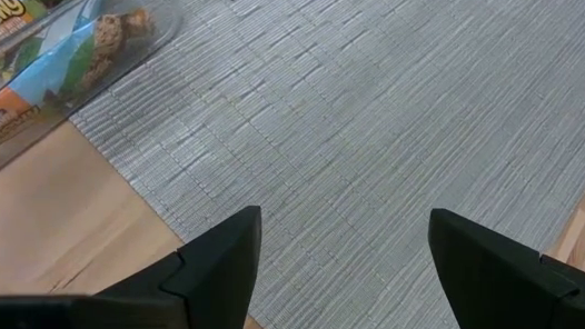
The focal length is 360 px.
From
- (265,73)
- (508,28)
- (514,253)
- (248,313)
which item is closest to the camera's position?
(514,253)

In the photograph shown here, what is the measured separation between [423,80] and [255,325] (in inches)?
9.37

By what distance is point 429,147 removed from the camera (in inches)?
11.41

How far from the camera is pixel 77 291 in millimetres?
235

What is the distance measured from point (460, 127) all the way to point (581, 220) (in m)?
0.130

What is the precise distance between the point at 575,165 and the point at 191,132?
1.082ft

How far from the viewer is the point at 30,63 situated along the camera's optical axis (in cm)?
22.8

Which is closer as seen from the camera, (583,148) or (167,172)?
(167,172)

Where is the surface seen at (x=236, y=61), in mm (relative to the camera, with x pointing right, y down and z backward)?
(-45, -83, -294)

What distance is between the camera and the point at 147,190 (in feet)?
0.842

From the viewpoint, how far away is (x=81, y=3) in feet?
0.824

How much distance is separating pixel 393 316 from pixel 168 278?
22.4 cm

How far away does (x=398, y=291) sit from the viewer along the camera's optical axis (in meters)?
0.254

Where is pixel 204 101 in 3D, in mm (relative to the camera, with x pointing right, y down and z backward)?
(-67, -48, -280)

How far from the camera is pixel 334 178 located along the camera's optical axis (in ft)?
0.897

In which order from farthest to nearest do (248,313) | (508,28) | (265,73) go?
(508,28) → (265,73) → (248,313)

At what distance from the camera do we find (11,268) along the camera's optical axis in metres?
0.235

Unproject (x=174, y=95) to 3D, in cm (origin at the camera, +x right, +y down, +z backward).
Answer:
(-8.9, -5.3, -28.0)

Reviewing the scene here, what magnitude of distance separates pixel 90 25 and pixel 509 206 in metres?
0.337

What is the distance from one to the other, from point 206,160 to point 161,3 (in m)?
0.136

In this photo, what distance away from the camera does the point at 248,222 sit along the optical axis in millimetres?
92

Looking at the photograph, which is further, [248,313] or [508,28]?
[508,28]

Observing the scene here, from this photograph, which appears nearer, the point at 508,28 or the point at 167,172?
the point at 167,172
